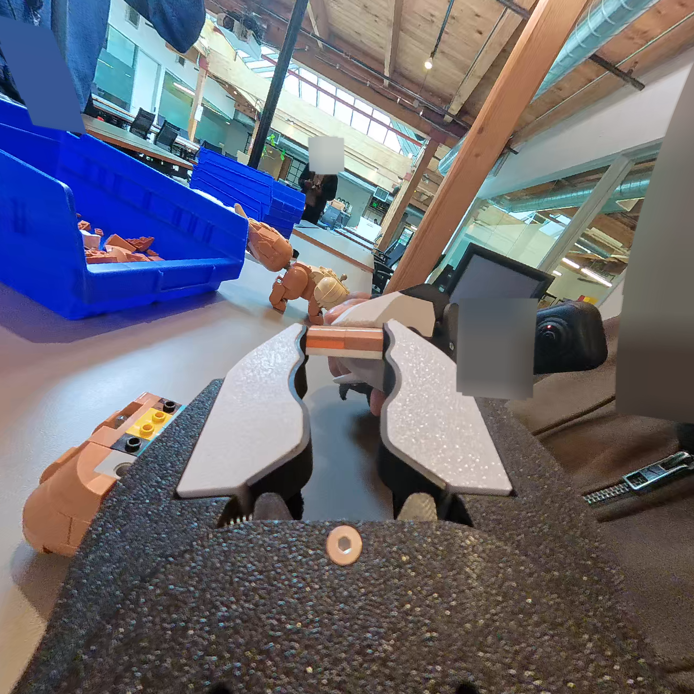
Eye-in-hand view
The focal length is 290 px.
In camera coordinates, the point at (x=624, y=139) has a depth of eight feet.
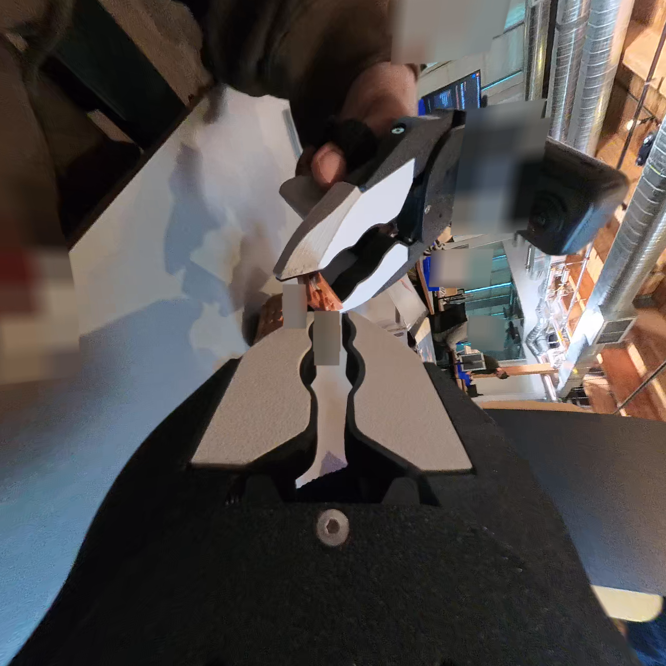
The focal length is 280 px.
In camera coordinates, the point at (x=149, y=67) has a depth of one foot.
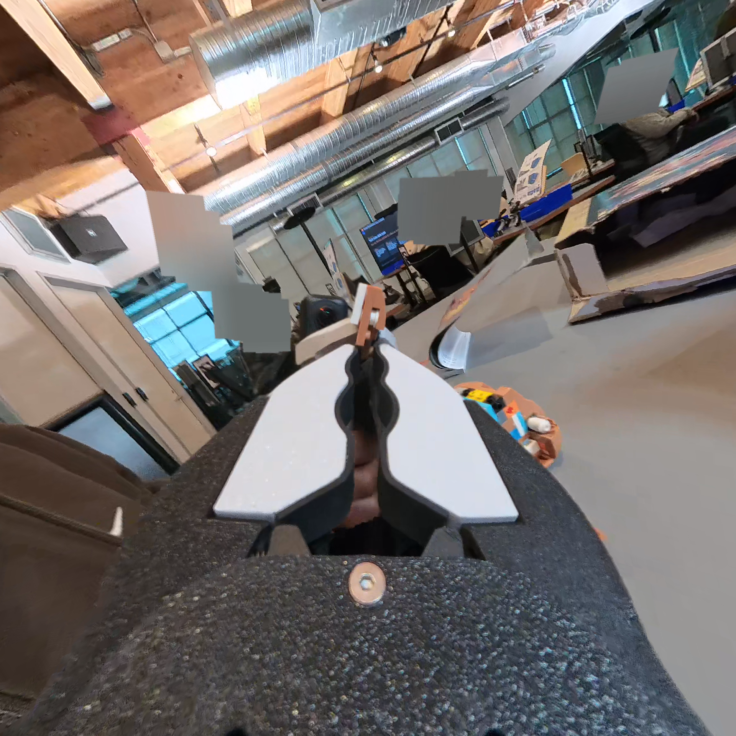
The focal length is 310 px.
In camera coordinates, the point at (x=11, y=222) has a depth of nine feet.
